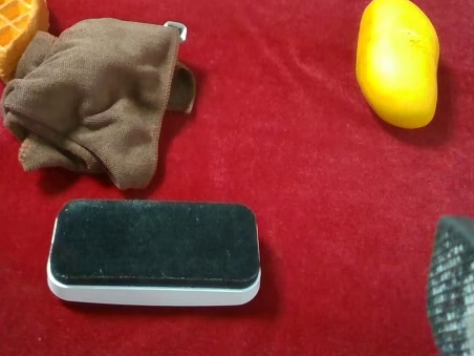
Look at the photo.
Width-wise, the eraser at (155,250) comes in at 5.7 centimeters.
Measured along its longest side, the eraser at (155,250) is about 11.4 centimeters.
